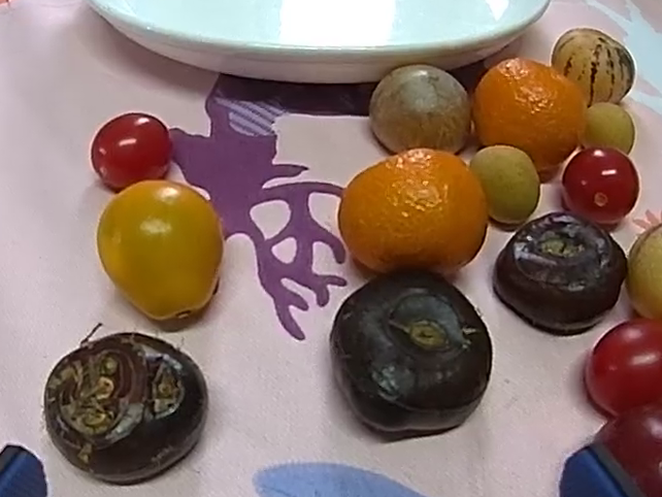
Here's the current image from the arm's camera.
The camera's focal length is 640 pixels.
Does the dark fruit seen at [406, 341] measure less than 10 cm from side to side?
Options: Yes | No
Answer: Yes
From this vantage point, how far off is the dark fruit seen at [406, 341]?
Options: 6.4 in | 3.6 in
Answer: 6.4 in
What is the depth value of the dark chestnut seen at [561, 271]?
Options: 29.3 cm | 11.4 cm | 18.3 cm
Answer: 18.3 cm
